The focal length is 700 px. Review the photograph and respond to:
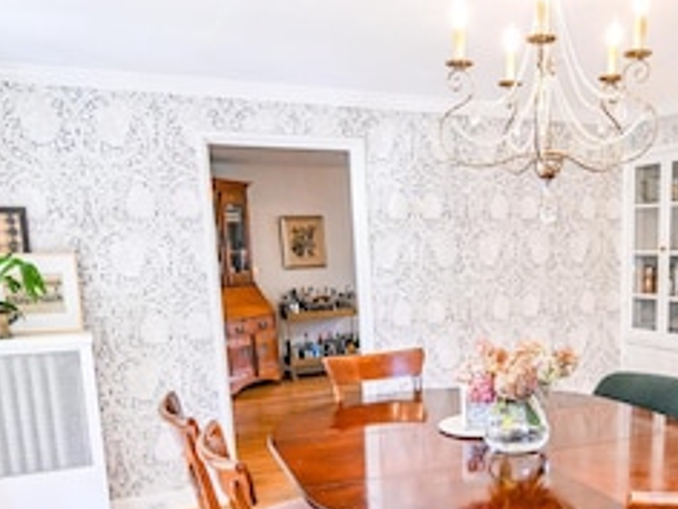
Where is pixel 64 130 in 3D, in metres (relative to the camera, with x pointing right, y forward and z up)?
(-1.27, 3.98, 0.54)

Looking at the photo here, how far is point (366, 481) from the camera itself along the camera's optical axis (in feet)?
6.43

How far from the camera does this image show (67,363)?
3.60m

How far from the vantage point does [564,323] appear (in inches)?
185

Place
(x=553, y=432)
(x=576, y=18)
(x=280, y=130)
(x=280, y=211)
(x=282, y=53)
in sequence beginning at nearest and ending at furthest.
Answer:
(x=553, y=432) < (x=576, y=18) < (x=282, y=53) < (x=280, y=130) < (x=280, y=211)

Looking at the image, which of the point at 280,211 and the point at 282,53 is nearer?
the point at 282,53

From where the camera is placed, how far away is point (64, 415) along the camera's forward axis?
11.8 ft

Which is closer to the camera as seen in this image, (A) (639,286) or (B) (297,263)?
(A) (639,286)

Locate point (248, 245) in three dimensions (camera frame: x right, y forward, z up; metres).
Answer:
(-0.86, 7.92, 0.01)

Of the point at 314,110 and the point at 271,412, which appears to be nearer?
the point at 314,110

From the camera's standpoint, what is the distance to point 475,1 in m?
2.74

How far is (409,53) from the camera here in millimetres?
3467

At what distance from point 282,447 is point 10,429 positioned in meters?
1.74

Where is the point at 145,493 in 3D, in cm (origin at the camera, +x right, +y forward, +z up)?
(-104, 401, -135)

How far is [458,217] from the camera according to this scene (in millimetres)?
4493

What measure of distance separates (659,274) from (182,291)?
298 centimetres

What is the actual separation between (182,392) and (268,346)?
11.1 ft

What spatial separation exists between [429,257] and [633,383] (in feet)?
5.73

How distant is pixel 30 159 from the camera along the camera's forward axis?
394 cm

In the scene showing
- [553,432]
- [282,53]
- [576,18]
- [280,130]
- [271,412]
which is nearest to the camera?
[553,432]

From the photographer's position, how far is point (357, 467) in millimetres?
2097

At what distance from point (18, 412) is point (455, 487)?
245cm

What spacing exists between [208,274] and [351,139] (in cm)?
113
